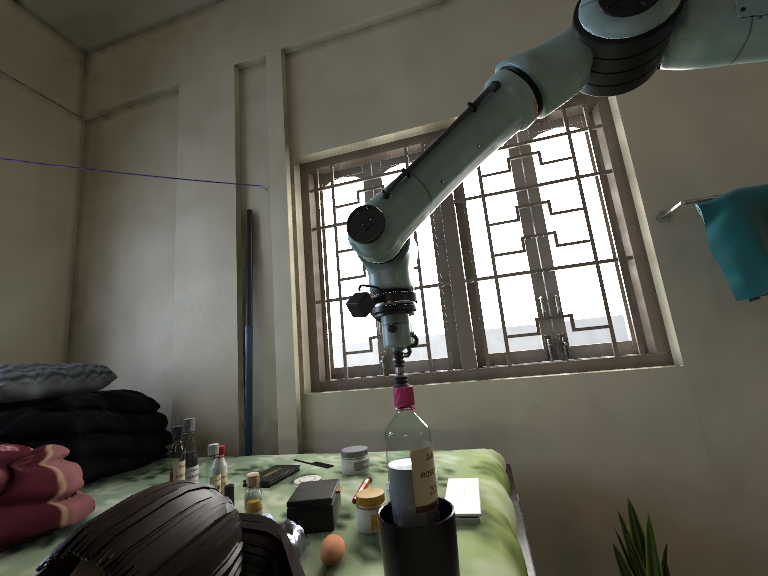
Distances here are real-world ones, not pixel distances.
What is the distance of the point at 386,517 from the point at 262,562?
0.162 metres

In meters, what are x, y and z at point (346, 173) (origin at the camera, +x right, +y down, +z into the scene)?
(-0.188, -0.576, 1.800)

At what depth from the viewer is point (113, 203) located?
2.032 metres

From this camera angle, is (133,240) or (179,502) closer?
(179,502)

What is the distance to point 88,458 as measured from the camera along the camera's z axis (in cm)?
118.9

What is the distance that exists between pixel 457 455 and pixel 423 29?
72.05 inches

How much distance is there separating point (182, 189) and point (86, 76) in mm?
1189

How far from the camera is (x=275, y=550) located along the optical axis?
45.6cm

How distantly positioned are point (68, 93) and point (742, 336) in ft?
11.321

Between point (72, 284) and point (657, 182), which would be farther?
point (72, 284)

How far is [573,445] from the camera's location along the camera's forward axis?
1244mm

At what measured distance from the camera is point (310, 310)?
1.662 metres

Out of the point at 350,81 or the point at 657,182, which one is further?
the point at 350,81

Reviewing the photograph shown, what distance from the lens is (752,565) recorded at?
107.1 centimetres

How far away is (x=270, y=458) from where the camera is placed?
131.2cm

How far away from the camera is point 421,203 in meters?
0.432

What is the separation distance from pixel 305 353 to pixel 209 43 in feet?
5.917

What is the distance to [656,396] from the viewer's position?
120.4 cm

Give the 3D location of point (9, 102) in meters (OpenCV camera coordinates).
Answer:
(-1.928, -0.955, 1.843)

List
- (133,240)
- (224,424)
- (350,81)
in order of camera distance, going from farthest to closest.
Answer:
(133,240) → (350,81) → (224,424)

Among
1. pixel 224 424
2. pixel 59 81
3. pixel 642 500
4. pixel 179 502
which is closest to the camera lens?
pixel 179 502

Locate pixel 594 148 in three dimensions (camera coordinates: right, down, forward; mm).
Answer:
(853, -565, 1451)

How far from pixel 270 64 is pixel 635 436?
89.55 inches
